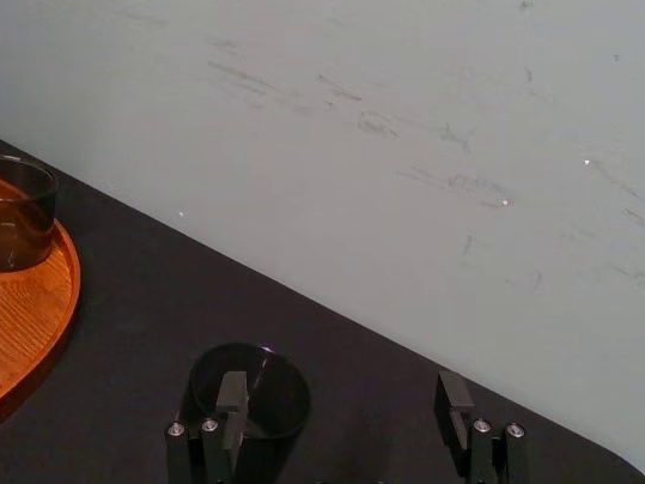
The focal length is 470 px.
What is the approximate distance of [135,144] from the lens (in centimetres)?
46.1

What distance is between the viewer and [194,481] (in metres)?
0.140

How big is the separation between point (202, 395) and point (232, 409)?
4.07 inches

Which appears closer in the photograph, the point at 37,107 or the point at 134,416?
the point at 134,416

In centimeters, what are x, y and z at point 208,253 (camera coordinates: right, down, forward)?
(-10.8, 1.1, 45.0)

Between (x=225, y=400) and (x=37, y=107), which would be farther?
(x=37, y=107)

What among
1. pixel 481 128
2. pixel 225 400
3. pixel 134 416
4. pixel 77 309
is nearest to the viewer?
pixel 225 400

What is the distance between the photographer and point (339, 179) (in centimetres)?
41.0

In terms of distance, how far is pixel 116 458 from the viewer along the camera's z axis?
248mm

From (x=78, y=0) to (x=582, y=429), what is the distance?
59.8 centimetres

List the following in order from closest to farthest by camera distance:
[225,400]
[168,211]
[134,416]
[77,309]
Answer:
1. [225,400]
2. [134,416]
3. [77,309]
4. [168,211]

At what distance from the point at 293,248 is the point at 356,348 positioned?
0.358 ft

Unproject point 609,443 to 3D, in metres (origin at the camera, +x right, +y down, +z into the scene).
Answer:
(0.254, 0.179, 0.410)

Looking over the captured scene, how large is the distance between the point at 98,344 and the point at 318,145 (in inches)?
9.04

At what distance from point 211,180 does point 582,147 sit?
0.315 meters

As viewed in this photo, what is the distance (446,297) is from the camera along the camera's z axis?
41.4cm

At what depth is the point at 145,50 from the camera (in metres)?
0.426

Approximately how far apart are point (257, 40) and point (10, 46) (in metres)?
0.270

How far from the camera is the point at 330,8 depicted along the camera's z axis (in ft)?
1.202

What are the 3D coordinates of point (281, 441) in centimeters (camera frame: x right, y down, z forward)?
(-2.0, 9.8, 23.0)

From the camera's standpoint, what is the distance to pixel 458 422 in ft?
0.511

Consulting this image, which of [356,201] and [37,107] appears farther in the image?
[37,107]

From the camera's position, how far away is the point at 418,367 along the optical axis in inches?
16.20
